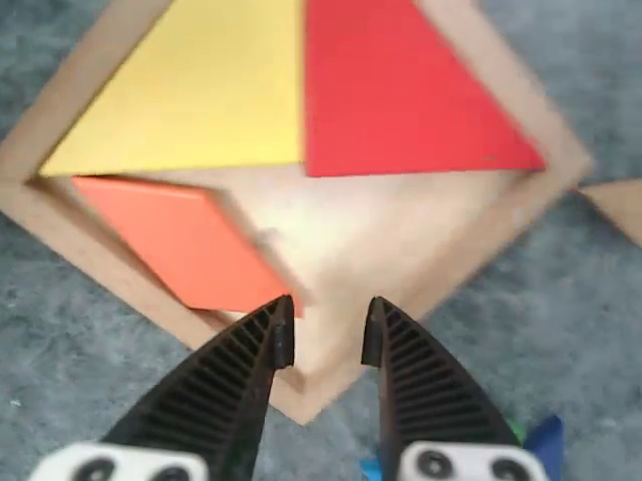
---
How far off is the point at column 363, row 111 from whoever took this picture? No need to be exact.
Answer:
13 centimetres
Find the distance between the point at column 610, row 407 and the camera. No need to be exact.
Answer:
17 centimetres
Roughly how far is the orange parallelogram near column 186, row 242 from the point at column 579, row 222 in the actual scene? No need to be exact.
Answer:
12 centimetres
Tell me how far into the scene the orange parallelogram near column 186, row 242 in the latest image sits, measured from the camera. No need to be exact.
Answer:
13 centimetres
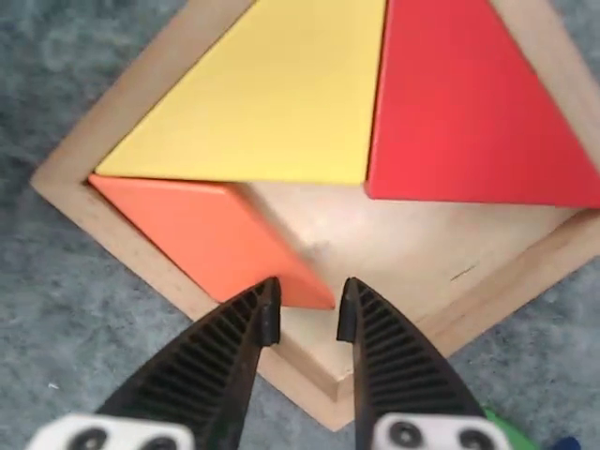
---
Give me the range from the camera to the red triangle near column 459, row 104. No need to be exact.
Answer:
11 centimetres
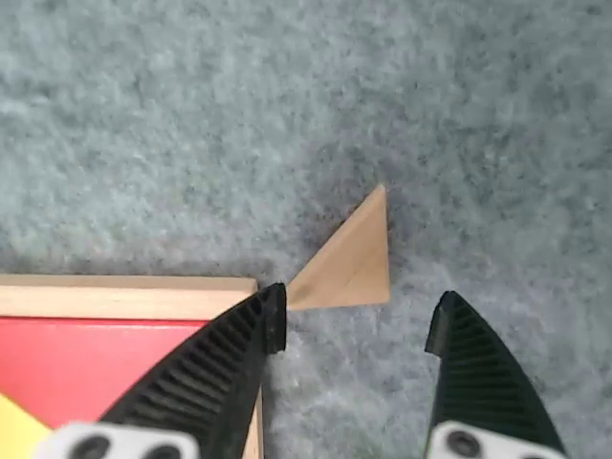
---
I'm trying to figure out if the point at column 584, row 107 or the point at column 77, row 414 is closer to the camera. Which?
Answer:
The point at column 584, row 107
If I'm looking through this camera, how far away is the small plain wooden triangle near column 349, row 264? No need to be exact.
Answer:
12 centimetres
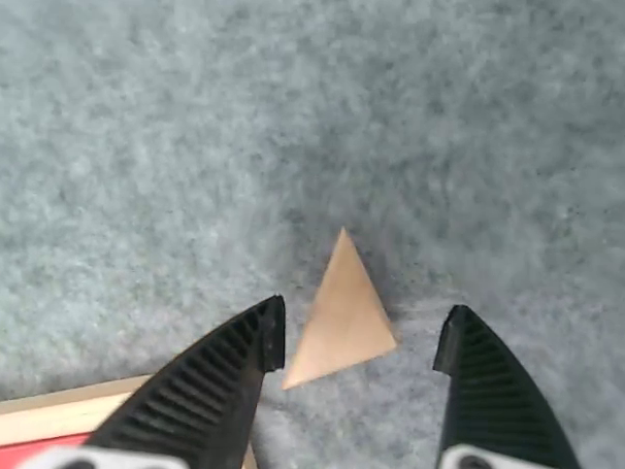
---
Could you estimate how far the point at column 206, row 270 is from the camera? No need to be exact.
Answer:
13 centimetres
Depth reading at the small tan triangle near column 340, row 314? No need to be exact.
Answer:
12 centimetres
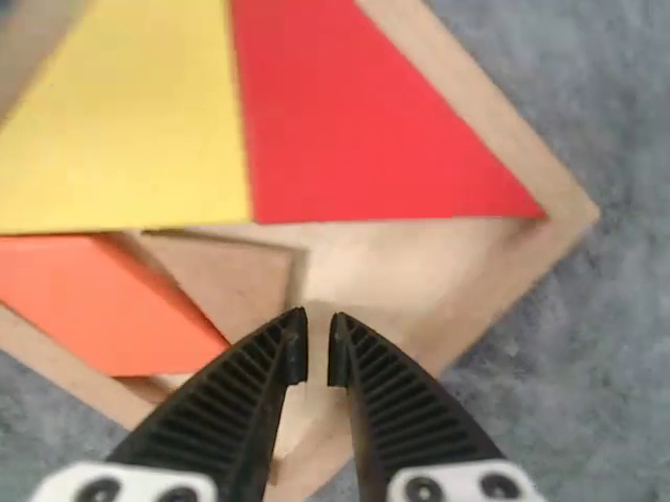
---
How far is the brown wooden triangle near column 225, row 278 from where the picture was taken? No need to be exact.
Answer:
12 centimetres
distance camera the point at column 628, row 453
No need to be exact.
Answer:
16 centimetres
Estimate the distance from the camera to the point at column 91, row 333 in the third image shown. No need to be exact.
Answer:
14 centimetres
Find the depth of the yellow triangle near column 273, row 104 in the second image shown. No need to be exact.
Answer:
11 centimetres
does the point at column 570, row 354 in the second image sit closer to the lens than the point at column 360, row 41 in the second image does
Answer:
No
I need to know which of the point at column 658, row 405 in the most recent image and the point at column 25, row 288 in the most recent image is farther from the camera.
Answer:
The point at column 658, row 405 in the most recent image
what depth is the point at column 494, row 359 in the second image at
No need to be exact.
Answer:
15 centimetres
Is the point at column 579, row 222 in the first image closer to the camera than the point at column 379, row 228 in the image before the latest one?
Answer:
No
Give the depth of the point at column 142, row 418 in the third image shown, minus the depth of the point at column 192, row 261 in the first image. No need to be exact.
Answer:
-6 centimetres
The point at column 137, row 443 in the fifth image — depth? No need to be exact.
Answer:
8 centimetres
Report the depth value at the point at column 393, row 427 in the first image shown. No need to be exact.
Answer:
8 centimetres
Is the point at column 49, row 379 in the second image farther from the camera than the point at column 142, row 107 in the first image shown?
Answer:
Yes
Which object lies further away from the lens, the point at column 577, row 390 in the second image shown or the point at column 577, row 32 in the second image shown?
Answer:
The point at column 577, row 390 in the second image shown
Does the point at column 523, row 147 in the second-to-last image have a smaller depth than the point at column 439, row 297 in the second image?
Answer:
Yes
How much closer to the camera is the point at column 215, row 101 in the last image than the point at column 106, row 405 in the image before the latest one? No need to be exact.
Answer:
3 centimetres
